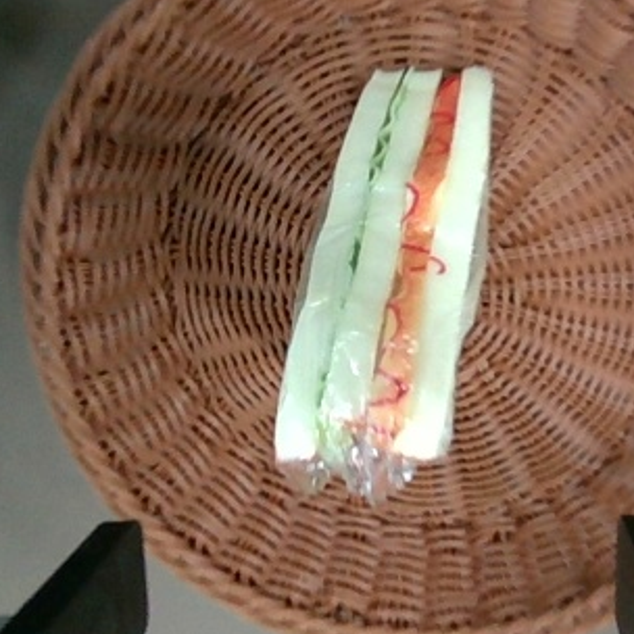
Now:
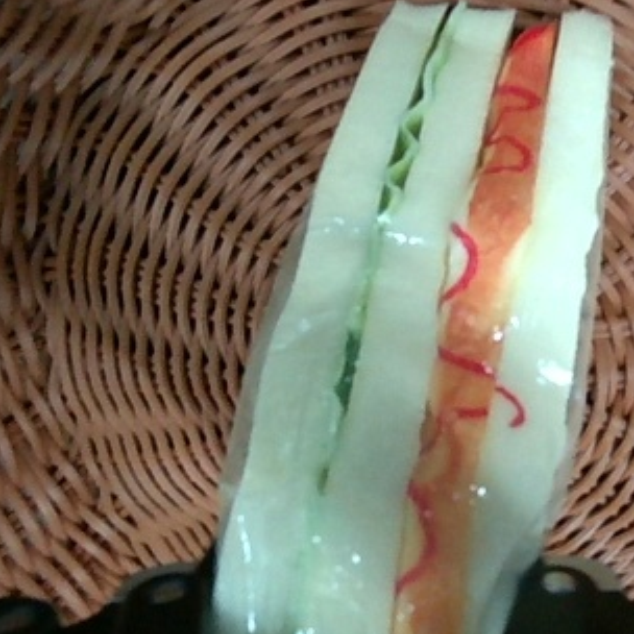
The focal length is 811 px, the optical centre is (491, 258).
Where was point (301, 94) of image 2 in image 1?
[323, 129]
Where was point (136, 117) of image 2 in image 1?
[225, 152]
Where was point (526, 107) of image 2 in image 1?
[447, 122]
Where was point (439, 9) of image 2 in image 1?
[399, 72]
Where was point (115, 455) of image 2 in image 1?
[220, 370]
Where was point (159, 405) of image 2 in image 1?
[246, 331]
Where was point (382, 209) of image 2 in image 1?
[370, 178]
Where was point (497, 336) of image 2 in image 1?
[430, 232]
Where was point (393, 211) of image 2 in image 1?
[376, 179]
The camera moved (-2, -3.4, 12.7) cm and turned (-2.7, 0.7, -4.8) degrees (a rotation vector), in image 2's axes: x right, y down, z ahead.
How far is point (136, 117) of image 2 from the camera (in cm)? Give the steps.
Match in image 1: (225, 152)
Lens distortion: small
With the camera's turn undone = (225, 152) rotated by (2.7, -0.7, 4.8) degrees = (223, 90)
Shift in x = 223 − 136 = 87 px
Pixels from centre = 223 − 491 = -268 px
Depth = (focal length × move right − pixels from centre × move ahead) / shift = (811 × (-2) − (-268) × 12.7) / 87 = (-1622 − (-3403.6)) / 87 = 1781.6 / 87 = 20.5 cm
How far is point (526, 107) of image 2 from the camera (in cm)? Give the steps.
Match in image 1: (447, 122)
Lens distortion: small
With the camera's turn undone = (447, 122) rotated by (2.7, -0.7, 4.8) degrees = (450, 79)
Shift in x = 450 − 526 = -76 px
Pixels from centre = 450 − 491 = -41 px
Depth = (focal length × move right − pixels from centre × move ahead) / shift = (811 × (-2) − (-41) × 12.7) / (-76) = (-1622 − (-520.7)) / (-76) = -1101.3 / (-76) = 14.5 cm
